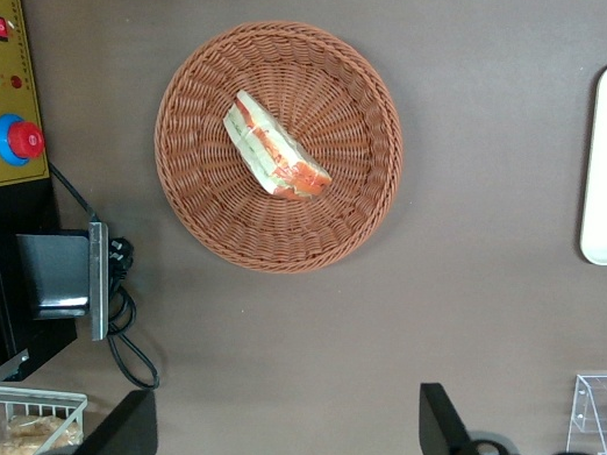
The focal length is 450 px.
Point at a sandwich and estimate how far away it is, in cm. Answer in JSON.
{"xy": [273, 151], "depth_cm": 47.5}
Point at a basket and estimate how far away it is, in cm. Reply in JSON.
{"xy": [201, 204], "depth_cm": 57.0}
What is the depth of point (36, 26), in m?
0.548
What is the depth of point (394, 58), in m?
0.557
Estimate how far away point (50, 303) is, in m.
0.556
